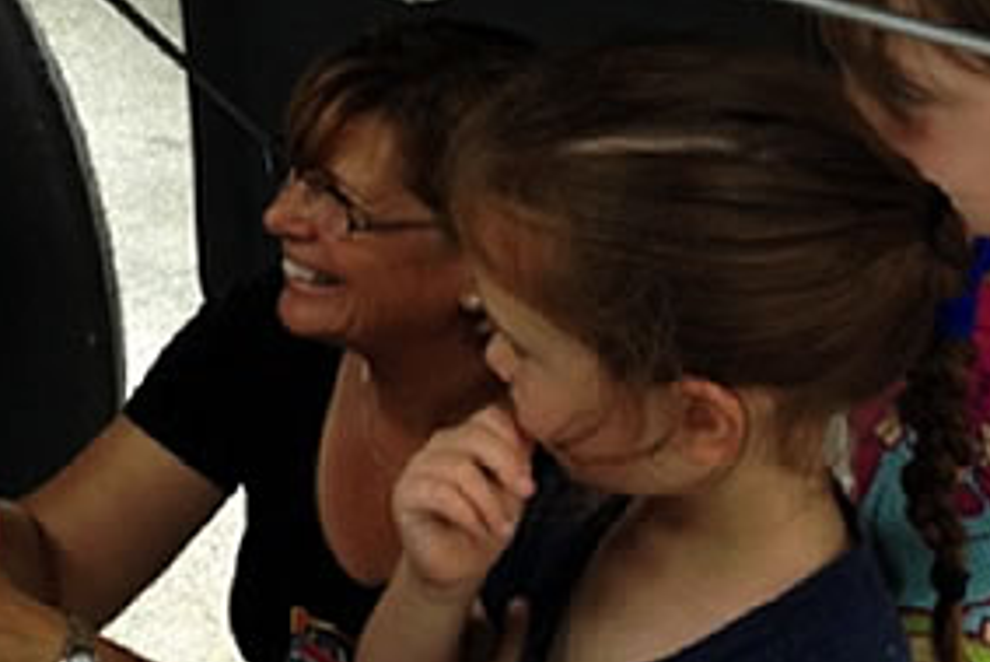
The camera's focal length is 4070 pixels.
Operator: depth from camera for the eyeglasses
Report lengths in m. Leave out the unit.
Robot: 2.61
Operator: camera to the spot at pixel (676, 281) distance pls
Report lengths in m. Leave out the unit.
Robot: 2.20
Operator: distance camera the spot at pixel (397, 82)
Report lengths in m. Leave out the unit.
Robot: 2.64
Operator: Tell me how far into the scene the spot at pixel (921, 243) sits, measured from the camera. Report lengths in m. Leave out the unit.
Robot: 2.25
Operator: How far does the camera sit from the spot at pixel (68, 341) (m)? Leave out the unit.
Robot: 3.73
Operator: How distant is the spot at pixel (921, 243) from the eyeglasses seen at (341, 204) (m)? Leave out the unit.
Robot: 0.47
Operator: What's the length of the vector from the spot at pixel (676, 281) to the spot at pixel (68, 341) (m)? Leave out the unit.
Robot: 1.58
